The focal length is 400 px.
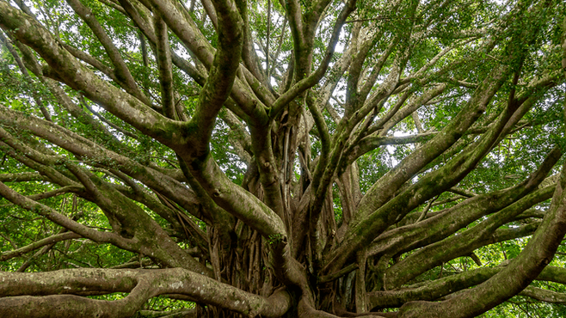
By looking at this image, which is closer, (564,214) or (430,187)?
(564,214)

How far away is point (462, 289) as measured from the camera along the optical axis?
450cm

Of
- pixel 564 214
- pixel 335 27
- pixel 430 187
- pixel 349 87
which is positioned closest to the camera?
pixel 564 214

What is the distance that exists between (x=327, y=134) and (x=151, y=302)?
521cm

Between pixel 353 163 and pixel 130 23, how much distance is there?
388cm

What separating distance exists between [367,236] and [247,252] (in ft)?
5.70

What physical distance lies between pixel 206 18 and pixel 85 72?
3.67m

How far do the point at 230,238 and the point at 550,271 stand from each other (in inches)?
155

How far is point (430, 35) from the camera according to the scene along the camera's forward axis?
12.8 ft

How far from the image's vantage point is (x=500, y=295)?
3176 mm

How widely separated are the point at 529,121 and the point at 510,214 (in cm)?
105

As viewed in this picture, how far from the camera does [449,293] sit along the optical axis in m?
4.60

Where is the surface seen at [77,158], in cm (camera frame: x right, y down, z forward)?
(-251, 1, 514)

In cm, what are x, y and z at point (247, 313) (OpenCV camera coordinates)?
(-34, 152, 384)

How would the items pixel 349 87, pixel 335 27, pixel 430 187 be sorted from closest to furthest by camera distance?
1. pixel 335 27
2. pixel 430 187
3. pixel 349 87

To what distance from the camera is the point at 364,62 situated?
5.04 meters

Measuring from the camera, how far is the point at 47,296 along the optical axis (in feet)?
8.51

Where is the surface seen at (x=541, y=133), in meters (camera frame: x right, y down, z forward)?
(2.74, -0.27, 4.05)

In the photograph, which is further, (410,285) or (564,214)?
(410,285)

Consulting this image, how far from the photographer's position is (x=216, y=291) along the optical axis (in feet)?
11.8

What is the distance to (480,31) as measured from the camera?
4.89 metres

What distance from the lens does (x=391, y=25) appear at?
3.77 m
